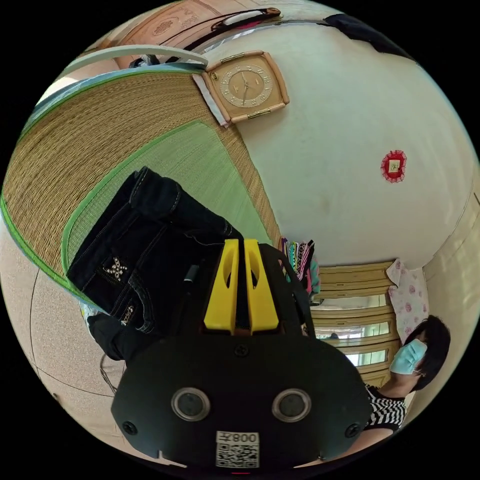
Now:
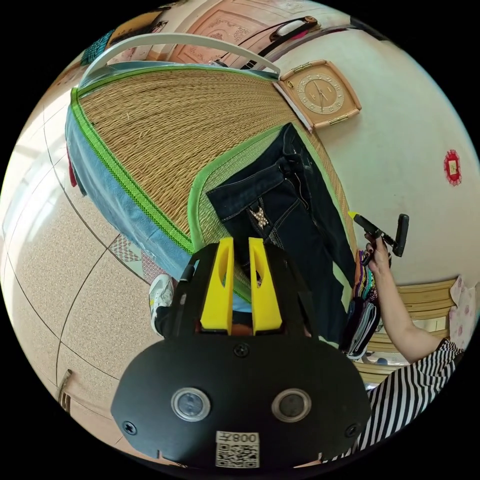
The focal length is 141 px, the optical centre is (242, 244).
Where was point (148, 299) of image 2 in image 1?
[79, 310]
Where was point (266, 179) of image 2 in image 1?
[123, 208]
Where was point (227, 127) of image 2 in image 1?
[94, 159]
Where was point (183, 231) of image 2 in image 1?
[62, 275]
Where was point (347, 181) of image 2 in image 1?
[266, 174]
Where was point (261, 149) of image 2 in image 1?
[130, 170]
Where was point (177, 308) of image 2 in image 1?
on the gripper
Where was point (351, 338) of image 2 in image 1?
hidden
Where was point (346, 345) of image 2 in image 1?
hidden
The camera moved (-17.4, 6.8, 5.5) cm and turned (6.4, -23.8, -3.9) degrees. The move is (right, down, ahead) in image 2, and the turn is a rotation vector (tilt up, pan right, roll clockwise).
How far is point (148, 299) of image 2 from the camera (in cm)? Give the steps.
In image 1: (79, 310)
Lens distortion: too large to triangulate
Depth ≈ 56.9 cm
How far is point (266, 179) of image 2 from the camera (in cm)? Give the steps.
In image 1: (123, 208)
Lens distortion: too large to triangulate
Depth ≈ 25.0 cm
